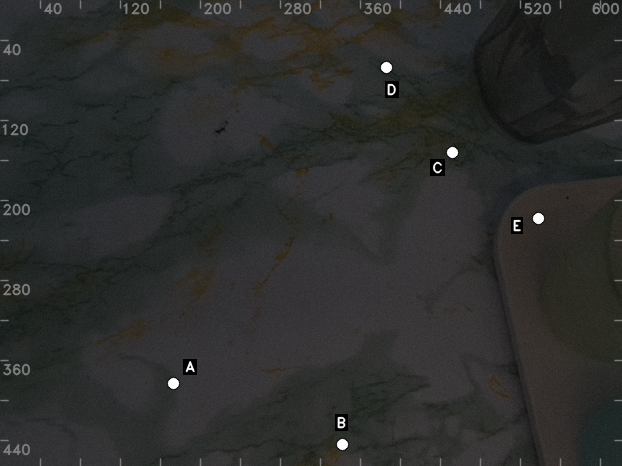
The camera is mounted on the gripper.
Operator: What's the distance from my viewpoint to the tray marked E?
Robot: 0.296 m
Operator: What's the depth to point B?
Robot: 0.263 m
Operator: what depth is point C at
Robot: 0.309 m
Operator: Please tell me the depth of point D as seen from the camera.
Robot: 0.320 m
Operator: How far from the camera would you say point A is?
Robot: 0.266 m
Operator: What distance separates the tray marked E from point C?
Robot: 0.056 m
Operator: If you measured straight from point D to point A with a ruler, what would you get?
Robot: 0.181 m
